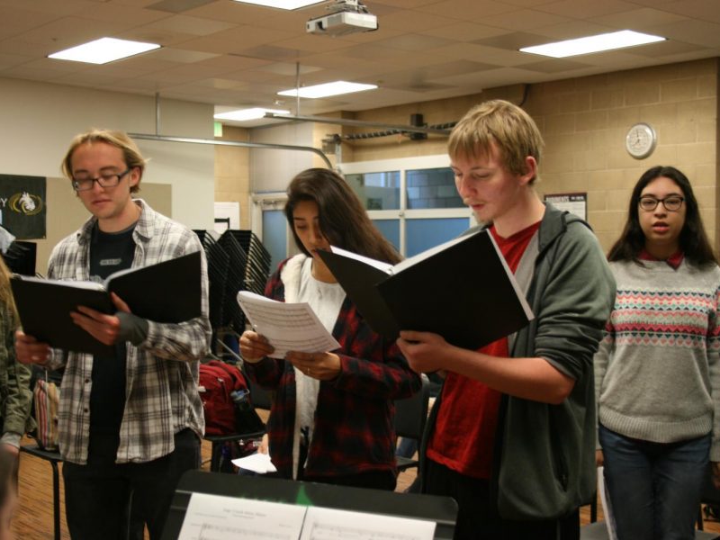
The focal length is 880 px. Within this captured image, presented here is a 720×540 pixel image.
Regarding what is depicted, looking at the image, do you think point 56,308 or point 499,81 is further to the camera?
point 499,81

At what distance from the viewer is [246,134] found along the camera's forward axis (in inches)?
499

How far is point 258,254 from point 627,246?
551cm

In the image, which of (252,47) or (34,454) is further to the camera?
(252,47)

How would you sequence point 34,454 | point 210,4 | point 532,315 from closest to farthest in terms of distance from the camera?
point 532,315 < point 34,454 < point 210,4

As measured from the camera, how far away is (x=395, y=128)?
32.2 ft

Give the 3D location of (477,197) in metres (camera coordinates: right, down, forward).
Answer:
(0.23, -0.14, 1.72)

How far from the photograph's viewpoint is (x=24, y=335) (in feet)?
7.09

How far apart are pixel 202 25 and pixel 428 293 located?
17.9ft

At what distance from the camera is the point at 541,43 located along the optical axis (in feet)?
23.5

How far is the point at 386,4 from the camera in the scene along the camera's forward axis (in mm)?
5847

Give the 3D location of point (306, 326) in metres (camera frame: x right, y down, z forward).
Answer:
(-0.12, 0.12, 1.90)

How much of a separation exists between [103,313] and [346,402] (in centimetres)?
62

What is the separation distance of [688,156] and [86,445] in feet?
22.3

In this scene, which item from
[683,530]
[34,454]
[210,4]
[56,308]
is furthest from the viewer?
[210,4]

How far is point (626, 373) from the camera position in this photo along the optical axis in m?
2.81

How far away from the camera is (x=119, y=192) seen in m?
2.26

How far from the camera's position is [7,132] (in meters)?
8.69

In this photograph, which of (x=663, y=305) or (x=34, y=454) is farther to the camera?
(x=34, y=454)

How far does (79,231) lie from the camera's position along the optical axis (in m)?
2.33

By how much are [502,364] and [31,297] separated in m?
1.11

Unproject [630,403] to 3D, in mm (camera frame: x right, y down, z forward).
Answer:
(847, 418, 2774)

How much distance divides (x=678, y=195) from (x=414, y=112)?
7844 millimetres
